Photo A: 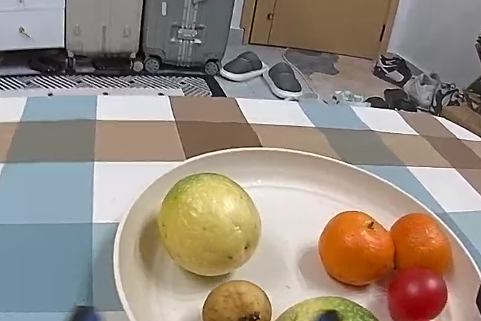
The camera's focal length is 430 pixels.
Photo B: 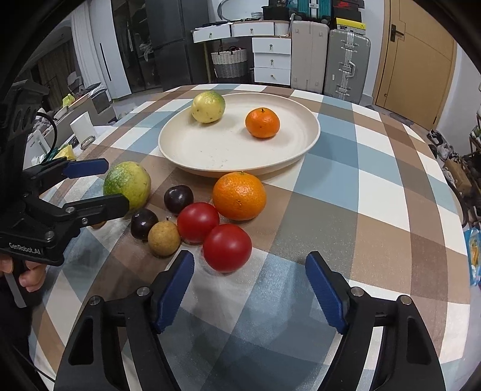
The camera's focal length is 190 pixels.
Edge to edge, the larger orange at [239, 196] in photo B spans 3.9 cm.
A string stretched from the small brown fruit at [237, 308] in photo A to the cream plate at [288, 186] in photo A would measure 12.3 cm.
